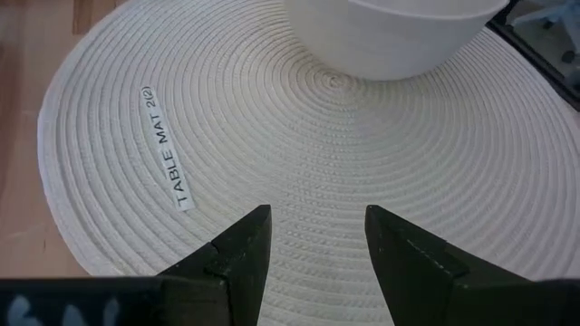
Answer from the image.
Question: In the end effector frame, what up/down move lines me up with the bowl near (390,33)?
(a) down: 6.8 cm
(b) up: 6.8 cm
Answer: b

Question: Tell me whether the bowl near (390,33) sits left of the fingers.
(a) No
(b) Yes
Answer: a

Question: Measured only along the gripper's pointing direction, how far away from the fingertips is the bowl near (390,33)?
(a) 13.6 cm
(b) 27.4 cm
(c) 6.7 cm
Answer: c

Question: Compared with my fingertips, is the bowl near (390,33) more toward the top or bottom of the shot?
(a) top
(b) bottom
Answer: a

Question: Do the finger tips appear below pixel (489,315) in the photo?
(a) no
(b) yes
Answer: a

